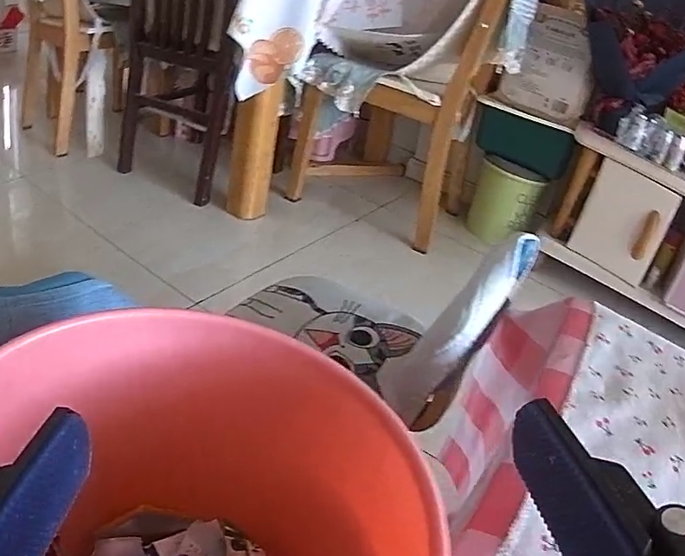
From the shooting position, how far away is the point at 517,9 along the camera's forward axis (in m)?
1.129

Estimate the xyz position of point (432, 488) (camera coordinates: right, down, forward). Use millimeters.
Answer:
(37, 84, 199)

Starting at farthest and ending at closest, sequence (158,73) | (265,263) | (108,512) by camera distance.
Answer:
1. (158,73)
2. (265,263)
3. (108,512)

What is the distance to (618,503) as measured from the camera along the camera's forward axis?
7.5cm

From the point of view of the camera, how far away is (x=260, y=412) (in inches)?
10.23

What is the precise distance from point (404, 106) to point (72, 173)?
1.014 metres

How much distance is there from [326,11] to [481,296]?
0.964m

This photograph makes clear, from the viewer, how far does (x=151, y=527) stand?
0.976ft

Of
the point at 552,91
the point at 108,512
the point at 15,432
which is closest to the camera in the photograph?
the point at 15,432

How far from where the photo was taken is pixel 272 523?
0.937 feet

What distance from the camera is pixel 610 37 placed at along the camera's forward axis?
1179 millimetres

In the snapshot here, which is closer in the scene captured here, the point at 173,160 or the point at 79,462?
the point at 79,462

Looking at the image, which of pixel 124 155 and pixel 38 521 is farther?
pixel 124 155

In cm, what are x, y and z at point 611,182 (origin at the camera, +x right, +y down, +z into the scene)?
(73.2, -24.9, 128.8)

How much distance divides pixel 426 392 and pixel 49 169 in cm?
149.5

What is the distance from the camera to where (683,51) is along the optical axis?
3.603ft

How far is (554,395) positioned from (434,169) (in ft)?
3.510

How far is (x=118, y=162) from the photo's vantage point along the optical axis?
4.899ft

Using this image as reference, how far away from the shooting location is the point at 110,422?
251mm

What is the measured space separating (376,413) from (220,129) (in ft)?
4.055

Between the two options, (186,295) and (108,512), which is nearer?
(108,512)

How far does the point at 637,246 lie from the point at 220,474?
53.22 inches

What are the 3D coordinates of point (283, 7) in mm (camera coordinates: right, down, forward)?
(-127, -620, 1100)
